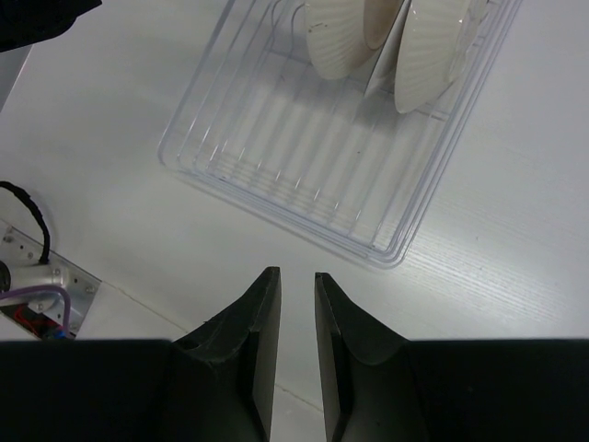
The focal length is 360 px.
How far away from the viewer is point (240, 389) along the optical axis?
68 mm

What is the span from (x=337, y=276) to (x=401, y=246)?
0.091m

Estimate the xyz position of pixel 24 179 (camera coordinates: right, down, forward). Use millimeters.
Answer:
(-464, -78, 600)

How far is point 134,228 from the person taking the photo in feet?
1.790

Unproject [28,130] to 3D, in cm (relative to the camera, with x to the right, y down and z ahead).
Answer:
(-46.5, -16.2, 61.0)

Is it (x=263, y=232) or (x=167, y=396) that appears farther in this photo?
(x=263, y=232)

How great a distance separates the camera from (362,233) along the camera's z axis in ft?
1.554

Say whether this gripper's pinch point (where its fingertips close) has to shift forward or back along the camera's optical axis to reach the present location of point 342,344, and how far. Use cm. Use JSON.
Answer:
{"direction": "back", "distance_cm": 7.4}

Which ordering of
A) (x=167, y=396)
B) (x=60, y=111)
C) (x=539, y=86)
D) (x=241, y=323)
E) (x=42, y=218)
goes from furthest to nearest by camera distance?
(x=60, y=111) > (x=42, y=218) > (x=539, y=86) > (x=241, y=323) > (x=167, y=396)

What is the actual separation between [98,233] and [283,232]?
299mm

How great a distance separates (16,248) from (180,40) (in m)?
0.428

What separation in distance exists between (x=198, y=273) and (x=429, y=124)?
14.73 inches

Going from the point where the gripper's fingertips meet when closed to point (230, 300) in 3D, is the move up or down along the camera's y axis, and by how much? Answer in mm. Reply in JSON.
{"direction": "down", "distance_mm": 83}

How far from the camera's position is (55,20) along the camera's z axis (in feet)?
0.811

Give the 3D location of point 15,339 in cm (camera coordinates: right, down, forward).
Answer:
(-45.1, 18.0, 56.5)

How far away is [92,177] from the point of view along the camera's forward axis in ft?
1.876

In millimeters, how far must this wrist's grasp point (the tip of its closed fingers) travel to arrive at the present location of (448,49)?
284

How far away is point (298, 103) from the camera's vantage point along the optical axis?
0.512 meters

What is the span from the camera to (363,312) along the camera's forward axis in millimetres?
96

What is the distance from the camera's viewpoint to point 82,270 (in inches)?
21.92

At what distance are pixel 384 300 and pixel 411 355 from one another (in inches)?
17.30

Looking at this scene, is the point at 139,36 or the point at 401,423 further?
the point at 139,36

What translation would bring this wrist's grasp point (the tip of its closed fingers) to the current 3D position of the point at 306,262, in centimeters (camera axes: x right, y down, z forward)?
(0.9, 2.8, 33.6)

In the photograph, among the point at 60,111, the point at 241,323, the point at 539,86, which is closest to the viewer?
the point at 241,323

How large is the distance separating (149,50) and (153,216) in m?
0.268

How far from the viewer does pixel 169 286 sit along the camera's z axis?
52.3 centimetres

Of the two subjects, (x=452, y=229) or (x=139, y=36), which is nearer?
(x=452, y=229)
